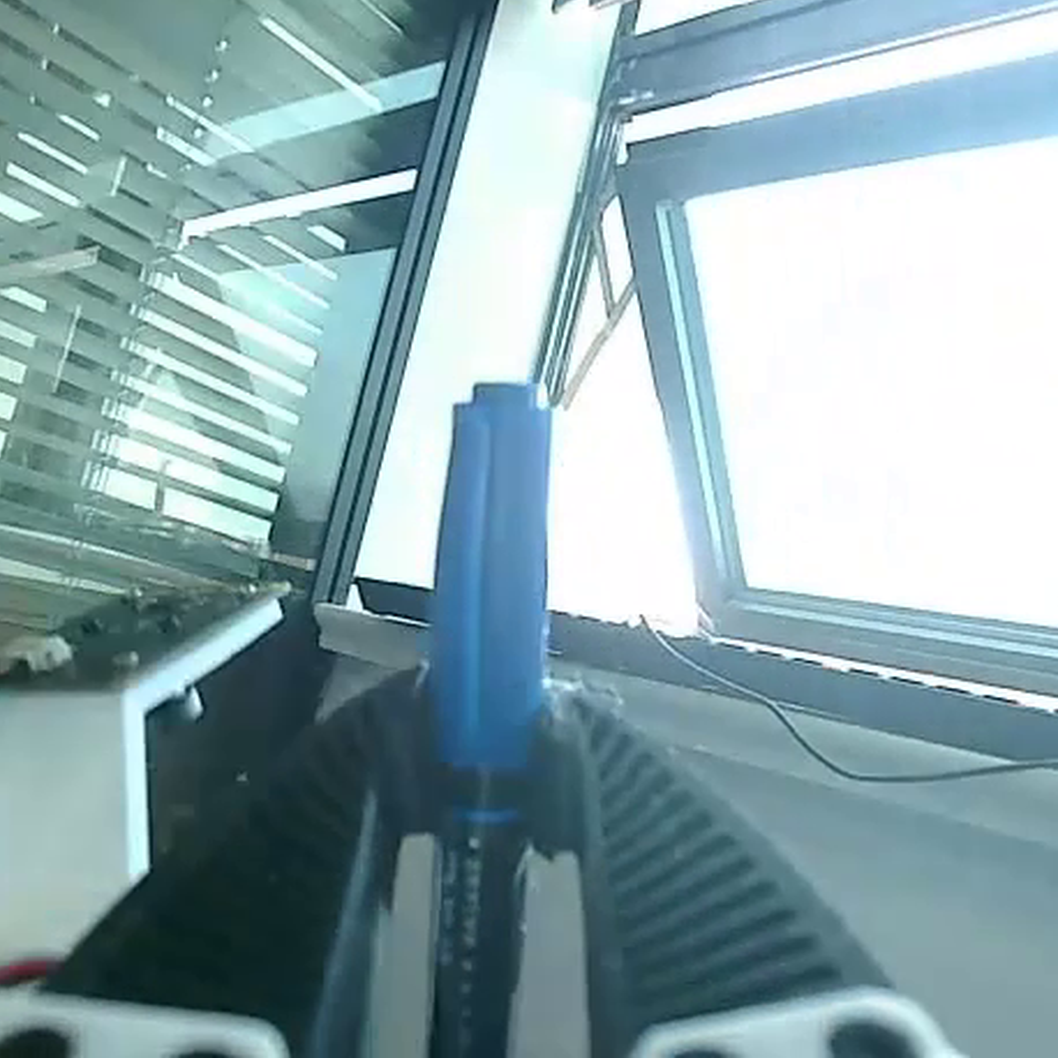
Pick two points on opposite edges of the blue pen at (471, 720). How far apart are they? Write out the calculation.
Actual size ~ 1.2 cm
Edge pixels: (434, 719), (538, 722)
Apparent size = sqrt((538 - 434)**2 + (722 - 719)**2) = 104 px
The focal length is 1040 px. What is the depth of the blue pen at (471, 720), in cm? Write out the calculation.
Distance from the camera = focal length * actual size / apparent size = 1040 * 1.2 / 104 = 12.0 cm
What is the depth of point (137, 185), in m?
0.690
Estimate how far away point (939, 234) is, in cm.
75.3
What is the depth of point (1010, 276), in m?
0.735
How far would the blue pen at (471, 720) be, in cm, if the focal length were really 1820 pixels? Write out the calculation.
Distance from the camera = focal length * actual size / apparent size = 1820 * 1.2 / 104 = 21.0 cm
